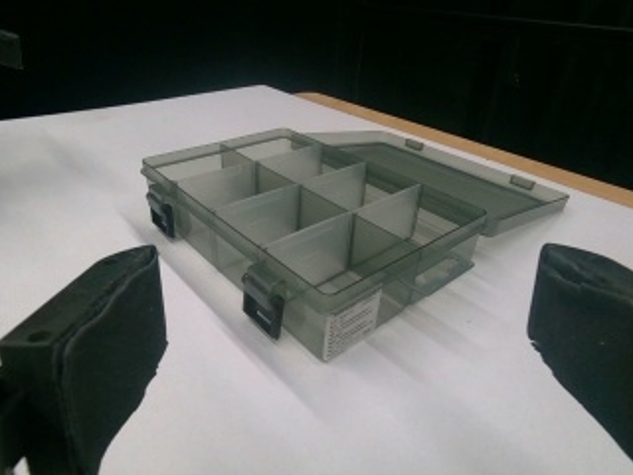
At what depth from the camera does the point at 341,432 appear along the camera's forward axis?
17.4 cm

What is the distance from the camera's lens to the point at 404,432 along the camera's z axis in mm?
176

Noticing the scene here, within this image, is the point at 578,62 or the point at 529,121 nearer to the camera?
the point at 578,62

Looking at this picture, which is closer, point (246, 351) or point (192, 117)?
point (246, 351)

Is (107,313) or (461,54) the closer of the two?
(107,313)

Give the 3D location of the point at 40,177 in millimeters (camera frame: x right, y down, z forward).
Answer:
(-239, -52, 365)

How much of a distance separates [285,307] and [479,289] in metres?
0.12

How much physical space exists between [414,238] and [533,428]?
141 millimetres

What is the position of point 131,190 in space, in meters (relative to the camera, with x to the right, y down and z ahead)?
(-0.152, -0.038, 0.350)

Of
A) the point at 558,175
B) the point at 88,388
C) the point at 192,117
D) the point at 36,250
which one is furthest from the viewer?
the point at 192,117

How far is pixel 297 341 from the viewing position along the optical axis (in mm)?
214

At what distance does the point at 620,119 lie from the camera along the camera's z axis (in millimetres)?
1400

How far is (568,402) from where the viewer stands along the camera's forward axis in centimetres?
19.2

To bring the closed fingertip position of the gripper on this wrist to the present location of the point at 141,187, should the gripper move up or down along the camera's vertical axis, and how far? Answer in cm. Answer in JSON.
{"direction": "up", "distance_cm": 4.9}

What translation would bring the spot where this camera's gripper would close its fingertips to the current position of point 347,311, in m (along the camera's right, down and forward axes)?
(0.007, 0.026, 0.076)

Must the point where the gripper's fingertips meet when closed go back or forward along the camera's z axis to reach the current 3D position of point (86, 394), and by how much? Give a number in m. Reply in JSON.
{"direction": "back", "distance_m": 0.051}

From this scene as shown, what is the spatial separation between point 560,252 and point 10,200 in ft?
1.23

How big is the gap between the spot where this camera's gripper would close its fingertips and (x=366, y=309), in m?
0.09

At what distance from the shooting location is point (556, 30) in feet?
3.33

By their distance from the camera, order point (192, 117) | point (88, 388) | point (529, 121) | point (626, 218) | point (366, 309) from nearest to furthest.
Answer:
point (88, 388), point (366, 309), point (626, 218), point (192, 117), point (529, 121)

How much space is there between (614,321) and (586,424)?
145mm

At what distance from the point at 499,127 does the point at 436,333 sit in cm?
153.7

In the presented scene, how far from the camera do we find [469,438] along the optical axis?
17.5 centimetres

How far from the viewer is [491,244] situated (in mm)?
304

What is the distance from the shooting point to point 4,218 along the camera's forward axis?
0.994ft

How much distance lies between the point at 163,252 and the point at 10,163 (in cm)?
22.4

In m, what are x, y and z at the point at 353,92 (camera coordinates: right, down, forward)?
(0.137, -0.545, 1.612)
